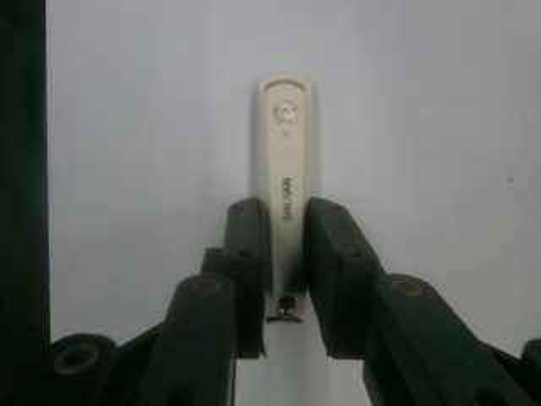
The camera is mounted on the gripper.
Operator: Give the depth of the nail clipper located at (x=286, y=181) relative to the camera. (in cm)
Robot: 9.0 centimeters
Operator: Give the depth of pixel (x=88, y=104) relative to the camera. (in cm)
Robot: 11.1 centimeters
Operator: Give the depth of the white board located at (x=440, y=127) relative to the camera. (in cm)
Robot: 11.6 centimeters
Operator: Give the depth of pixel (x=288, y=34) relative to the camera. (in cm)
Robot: 11.5 centimeters
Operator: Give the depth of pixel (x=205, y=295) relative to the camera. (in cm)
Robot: 6.3 centimeters
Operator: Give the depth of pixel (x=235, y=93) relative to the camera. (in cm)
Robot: 11.3 centimeters
